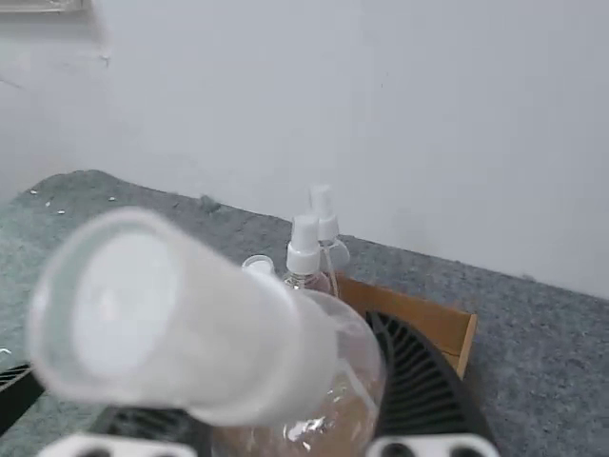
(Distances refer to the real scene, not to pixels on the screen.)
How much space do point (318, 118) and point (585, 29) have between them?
0.889 feet

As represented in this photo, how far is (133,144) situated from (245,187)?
212mm

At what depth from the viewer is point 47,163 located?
32.30 inches

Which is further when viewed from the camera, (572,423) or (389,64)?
(389,64)

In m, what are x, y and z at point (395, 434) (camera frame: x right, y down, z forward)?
(0.015, 0.039, 0.081)

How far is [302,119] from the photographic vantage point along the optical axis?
0.52m

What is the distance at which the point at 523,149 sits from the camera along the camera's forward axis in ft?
1.39

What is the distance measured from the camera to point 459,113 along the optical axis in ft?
1.42

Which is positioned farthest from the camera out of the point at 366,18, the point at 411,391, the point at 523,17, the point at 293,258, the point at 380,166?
the point at 380,166

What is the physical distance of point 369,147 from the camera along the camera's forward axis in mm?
497

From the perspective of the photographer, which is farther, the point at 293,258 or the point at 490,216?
the point at 490,216

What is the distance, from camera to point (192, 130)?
61.0 cm

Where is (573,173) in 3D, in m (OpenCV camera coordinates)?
(0.251, -0.054, 0.417)

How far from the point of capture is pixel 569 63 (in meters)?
0.37

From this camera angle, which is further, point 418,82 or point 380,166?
point 380,166

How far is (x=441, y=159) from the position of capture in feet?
1.53

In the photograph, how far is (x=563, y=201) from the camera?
0.43m

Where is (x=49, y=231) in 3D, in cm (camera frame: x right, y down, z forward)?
(-37.4, 0.3, 61.1)

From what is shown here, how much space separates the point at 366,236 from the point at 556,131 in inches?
9.65

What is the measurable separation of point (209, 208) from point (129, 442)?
23.10 inches

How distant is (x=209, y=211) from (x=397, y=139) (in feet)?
1.00

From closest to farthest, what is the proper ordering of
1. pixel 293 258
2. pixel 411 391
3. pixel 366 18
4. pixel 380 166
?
1. pixel 411 391
2. pixel 293 258
3. pixel 366 18
4. pixel 380 166

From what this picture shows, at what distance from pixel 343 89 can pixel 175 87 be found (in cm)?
24.7
